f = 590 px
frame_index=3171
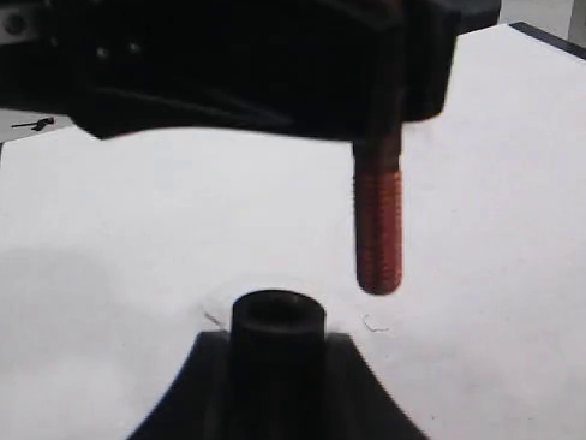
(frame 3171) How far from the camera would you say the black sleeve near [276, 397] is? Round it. The range from the camera to the black sleeve near [276, 397] is 10 centimetres.
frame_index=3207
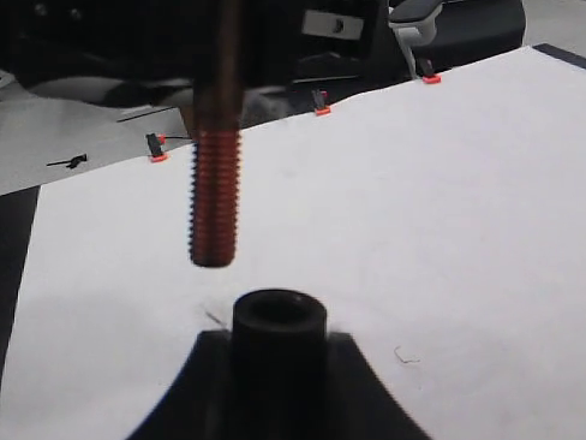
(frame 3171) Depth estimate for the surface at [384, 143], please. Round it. The camera sees the surface at [384, 143] at a depth of 10 centimetres.
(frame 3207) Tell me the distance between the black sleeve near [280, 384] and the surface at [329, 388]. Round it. The distance from the black sleeve near [280, 384] to the surface at [329, 388] is 1 centimetre.
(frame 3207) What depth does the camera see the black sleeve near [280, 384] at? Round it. Relative to the camera, the black sleeve near [280, 384] sits at a depth of 10 centimetres.
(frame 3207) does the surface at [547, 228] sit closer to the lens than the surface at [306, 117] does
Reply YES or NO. YES.
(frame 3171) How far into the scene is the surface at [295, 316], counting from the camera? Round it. Seen from the camera, the surface at [295, 316] lies at a depth of 10 centimetres.
